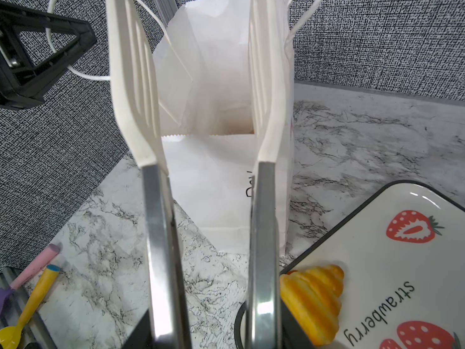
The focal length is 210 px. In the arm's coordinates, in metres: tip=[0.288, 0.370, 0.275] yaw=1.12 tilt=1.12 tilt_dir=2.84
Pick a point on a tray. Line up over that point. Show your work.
Tray: at (361, 247)
Going straight down, the gripper lands at: (271, 330)
Gap right in the image ~ 0.145 m
Gap up in the image ~ 0.093 m
Image right, in the arm's axes = (cos(yaw), sin(yaw)) = (cos(1.12), sin(1.12)) = (0.436, 0.900)
Image up, in the arm's axes = (-sin(yaw), cos(yaw)) = (-0.900, 0.436)
Move = gap right * image right + gap up * image up = 0.145 * (0.436, 0.900) + 0.093 * (-0.900, 0.436) = (-0.020, 0.171) m
Target = tip + move = (0.288, 0.370) + (-0.020, 0.171) = (0.268, 0.541) m
Distance to move = sqrt((-0.020)**2 + 0.171**2) = 0.172 m
Lined up to begin with (within 0.02 m)? 0.172 >= 0.02, so no
